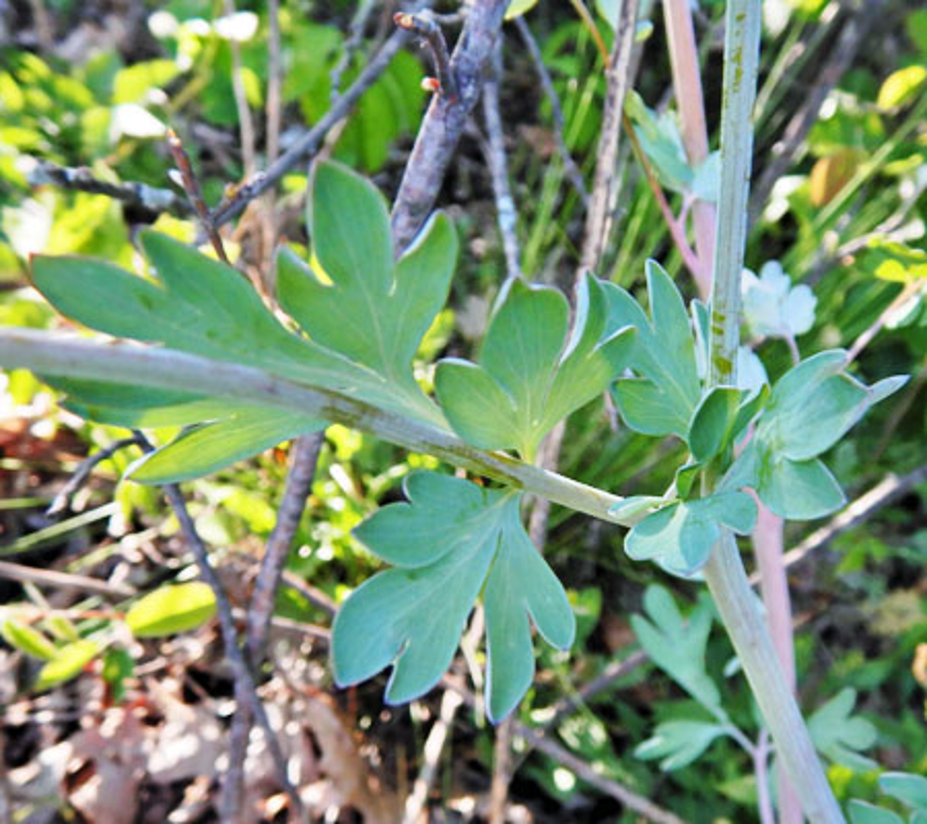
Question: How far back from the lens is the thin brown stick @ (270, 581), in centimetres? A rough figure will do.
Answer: 29

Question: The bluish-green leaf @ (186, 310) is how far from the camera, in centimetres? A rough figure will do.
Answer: 18

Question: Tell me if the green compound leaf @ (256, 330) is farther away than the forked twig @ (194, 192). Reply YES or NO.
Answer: NO

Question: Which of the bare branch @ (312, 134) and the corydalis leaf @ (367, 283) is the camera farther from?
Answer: bare branch

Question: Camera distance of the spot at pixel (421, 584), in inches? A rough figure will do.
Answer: 8

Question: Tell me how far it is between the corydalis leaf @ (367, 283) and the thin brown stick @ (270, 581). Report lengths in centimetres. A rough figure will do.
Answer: 12

